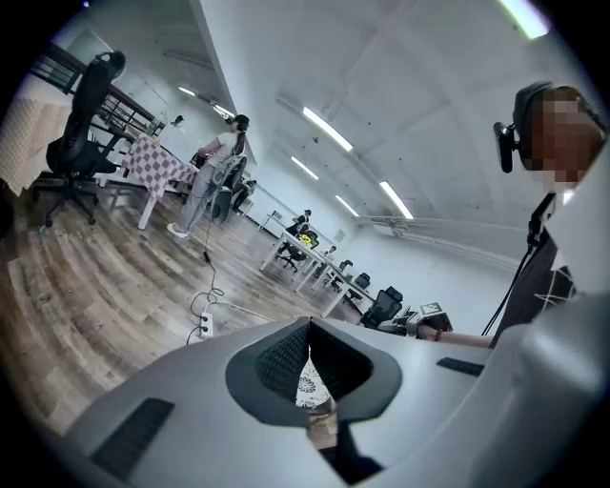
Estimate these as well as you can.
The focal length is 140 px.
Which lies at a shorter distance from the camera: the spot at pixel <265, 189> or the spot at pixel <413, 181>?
The spot at pixel <413, 181> is in front.
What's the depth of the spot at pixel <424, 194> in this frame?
Its depth is about 2.96 m.
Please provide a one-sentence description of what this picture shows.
A tilted wide-angle view from a gripper shows a bright indoor workspace with several people, tables and office chairs, and ceiling lights.
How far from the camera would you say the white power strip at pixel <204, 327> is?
0.76 m or so.
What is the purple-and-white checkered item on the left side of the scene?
It is a checkered cloth draped over a table.
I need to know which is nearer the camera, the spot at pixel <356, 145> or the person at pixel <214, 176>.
Pretty sure it's the person at pixel <214, 176>.
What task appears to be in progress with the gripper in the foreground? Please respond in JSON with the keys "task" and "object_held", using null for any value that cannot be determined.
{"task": null, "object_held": null}
